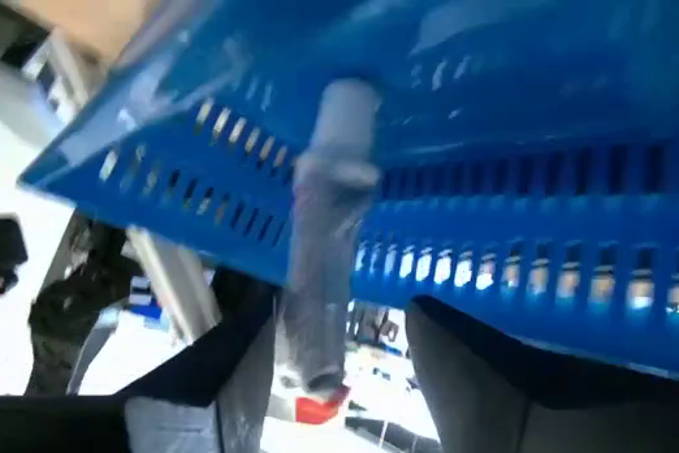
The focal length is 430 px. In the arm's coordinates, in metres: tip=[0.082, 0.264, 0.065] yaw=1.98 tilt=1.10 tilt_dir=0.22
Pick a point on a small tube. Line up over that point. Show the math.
Small tube: at (323, 234)
Spot straight below the gripper: (339, 310)
Offset right in the image: about -0.011 m
Offset up in the image: about 0.008 m
Image right, in the arm's axes = (cos(yaw), sin(yaw)) = (cos(1.98), sin(1.98)) = (-0.398, 0.917)
Image up, in the arm's axes = (-sin(yaw), cos(yaw)) = (-0.917, -0.398)
Move = offset right * image right + offset up * image up = -0.011 * (-0.398, 0.917) + 0.008 * (-0.917, -0.398) = (-0.003, -0.013) m
New position = tip + move = (0.082, 0.264) + (-0.003, -0.013) = (0.079, 0.251) m
Distance to move = sqrt((-0.003)^2 + (-0.013)^2) = 0.013 m
Lined up before the move (within 0.02 m)? 0.013 < 0.02, so yes
